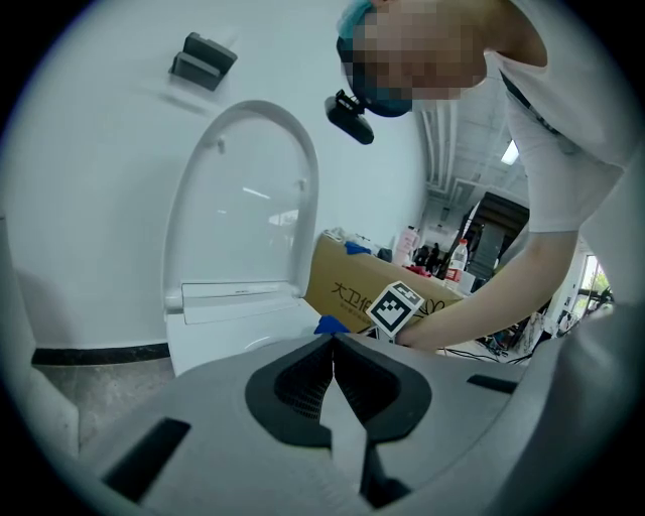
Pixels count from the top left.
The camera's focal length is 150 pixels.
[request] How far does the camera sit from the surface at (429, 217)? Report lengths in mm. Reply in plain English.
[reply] It's 3803 mm away.
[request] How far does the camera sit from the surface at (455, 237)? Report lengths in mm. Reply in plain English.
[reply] It's 3526 mm away.
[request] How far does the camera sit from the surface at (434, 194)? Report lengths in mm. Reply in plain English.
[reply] It's 3230 mm away.
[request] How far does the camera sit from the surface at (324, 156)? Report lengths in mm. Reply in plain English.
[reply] It's 685 mm away.
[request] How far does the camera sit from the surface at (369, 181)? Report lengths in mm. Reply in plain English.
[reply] It's 1083 mm away.
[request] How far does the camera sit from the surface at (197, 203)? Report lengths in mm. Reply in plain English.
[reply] It's 257 mm away.
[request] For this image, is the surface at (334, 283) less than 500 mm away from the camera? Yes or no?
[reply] No.
